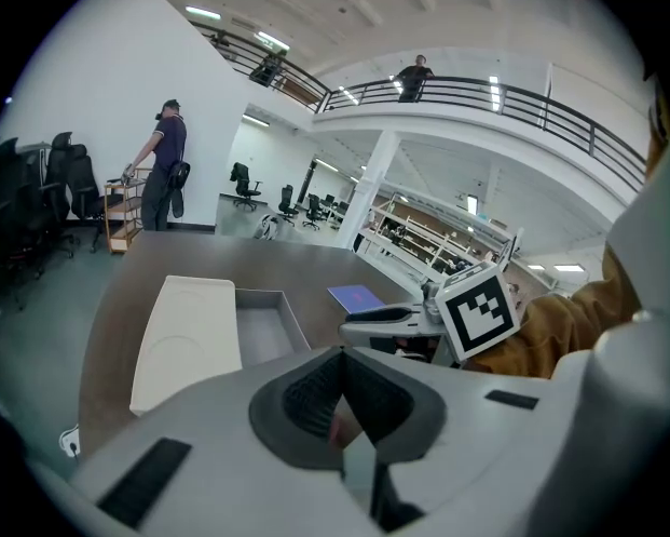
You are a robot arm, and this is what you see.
What's the camera depth reading for pixel (262, 192)? [m] Answer: ~4.84 metres.
Report the depth value at pixel (371, 193). [m] Answer: ~2.51 metres.
Could you check which is nearer to the camera, pixel (395, 187) or pixel (460, 182)? Answer: Pixel (395, 187).
Quick one: depth of pixel (283, 135)? [m] Answer: ~4.13 metres.
Camera-to-pixel (275, 132) range? [m] Answer: ~3.93 metres.
For this image, determine the depth of pixel (343, 245). [m] Answer: ~2.80 metres.
